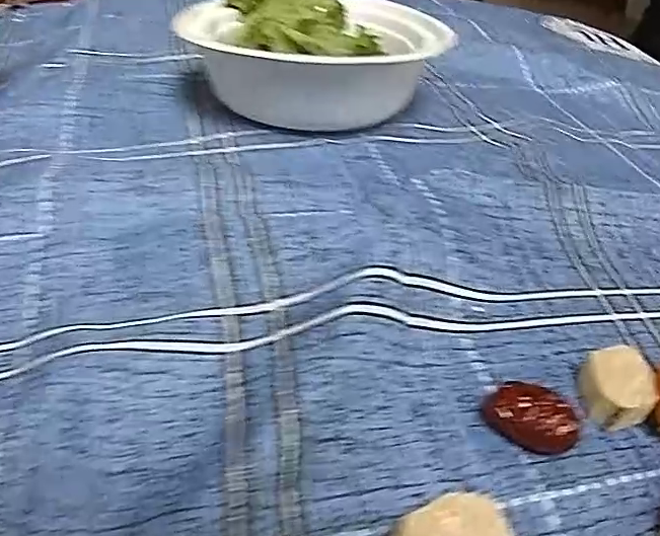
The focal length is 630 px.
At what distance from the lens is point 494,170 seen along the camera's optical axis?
0.29 m

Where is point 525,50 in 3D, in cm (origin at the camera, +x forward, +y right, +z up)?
(47.2, 15.7, 18.2)

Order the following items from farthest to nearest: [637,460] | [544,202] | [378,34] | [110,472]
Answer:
[378,34] > [544,202] > [637,460] > [110,472]

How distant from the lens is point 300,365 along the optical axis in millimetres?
186

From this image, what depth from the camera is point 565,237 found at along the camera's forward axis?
26.7cm

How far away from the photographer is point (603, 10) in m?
4.32

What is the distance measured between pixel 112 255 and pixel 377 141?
0.16 meters

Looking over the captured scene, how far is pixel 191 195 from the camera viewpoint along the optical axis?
0.26 m

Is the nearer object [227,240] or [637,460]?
[637,460]

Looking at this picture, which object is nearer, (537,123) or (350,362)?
(350,362)

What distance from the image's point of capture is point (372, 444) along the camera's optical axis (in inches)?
6.79

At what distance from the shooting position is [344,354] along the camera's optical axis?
0.625 feet

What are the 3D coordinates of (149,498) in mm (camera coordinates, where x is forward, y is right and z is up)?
(148, -47, -58)

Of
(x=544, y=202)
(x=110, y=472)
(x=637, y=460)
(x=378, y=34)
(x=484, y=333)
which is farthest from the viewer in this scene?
(x=378, y=34)

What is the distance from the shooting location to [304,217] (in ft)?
0.81

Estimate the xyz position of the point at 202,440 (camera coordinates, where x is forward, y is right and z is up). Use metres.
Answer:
(0.164, -0.035, -0.047)

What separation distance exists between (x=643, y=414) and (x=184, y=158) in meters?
0.22

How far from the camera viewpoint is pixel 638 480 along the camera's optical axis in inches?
6.65

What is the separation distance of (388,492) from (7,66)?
1.343 ft

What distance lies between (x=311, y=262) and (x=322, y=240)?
1.5 centimetres

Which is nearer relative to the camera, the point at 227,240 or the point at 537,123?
the point at 227,240

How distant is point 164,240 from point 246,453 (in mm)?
102

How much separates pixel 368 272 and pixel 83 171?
0.480ft
